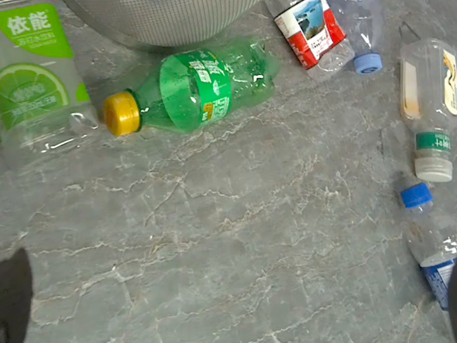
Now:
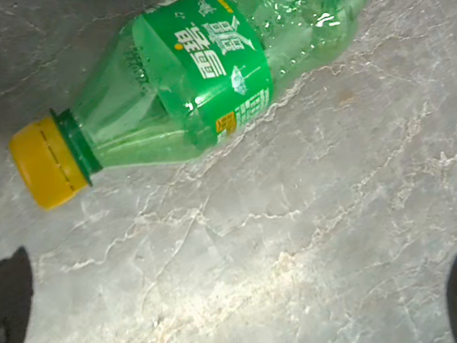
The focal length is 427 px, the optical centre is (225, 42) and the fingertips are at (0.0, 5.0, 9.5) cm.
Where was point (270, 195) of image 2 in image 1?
[222, 182]
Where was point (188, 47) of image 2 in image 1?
[195, 67]
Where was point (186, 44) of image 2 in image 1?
[194, 66]
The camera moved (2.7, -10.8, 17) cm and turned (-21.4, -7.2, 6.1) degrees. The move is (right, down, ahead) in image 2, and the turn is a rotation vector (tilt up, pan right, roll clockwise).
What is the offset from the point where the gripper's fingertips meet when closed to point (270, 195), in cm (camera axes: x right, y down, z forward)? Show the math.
Same point in image 1: (222, 182)
Lens distortion: small
Without the rotation = (222, 182) rotated by (21.4, 7.2, -6.1) degrees = (281, 15)
Disparity in y = 15 − 195 = -180 px
Pixels from centre = 15 − 42 = -27 px
Depth = (focal length × move down − pixels from centre × move ahead) ÷ disparity = (427 × (-10.8) − (-27) × 17) ÷ (-180) = (-4611.6 − (-459)) ÷ (-180) = -4152.6 ÷ (-180) = 23.1 cm
Right of the camera ≈ 2.4 cm
Down from the camera ≈ 7.8 cm
From the fingertips = (right, down, depth) − fingertips = (2.4, 7.8, 23.1) − (0.0, 5.0, 9.5) = (2.4, 2.8, 13.6) cm
Between the fingers? no
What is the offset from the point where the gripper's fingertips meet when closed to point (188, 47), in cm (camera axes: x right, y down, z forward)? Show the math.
Same point in image 1: (195, 67)
Lens distortion: small
Without the rotation = (195, 67) rotated by (21.4, 7.2, -6.1) degrees = (243, -97)
Disparity in y = -97 − 47 = -144 px
Pixels from centre = -97 − 42 = -139 px
Depth = (focal length × move down − pixels from centre × move ahead) ÷ disparity = (427 × (-10.8) − (-139) × 17) ÷ (-144) = (-4611.6 − (-2363)) ÷ (-144) = -2248.6 ÷ (-144) = 15.6 cm
Right of the camera = (x − centre x) × depth ÷ focal length = (188 − 225) × 15.6 ÷ 427 = -1.4 cm
Down from the camera = (y − centre y) × depth ÷ focal length = (47 − 42) × 15.6 ÷ 427 = 0.2 cm
From the fingertips = (right, down, depth) − fingertips = (-1.4, 0.2, 15.6) − (0.0, 5.0, 9.5) = (-1.4, -4.8, 6.1) cm
Between the fingers? no
